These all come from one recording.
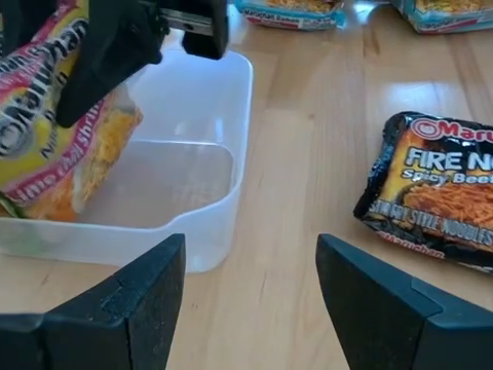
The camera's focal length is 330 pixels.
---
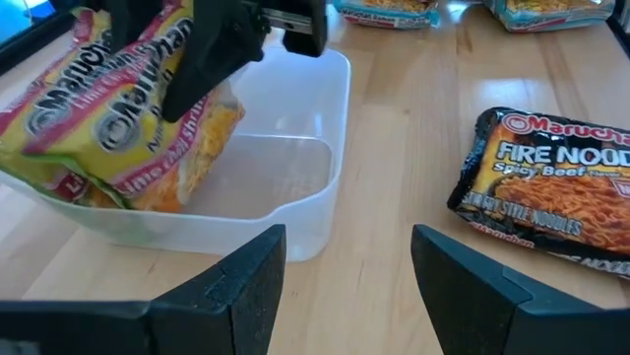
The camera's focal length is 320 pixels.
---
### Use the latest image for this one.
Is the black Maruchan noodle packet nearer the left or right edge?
right

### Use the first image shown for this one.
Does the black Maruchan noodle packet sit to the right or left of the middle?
right

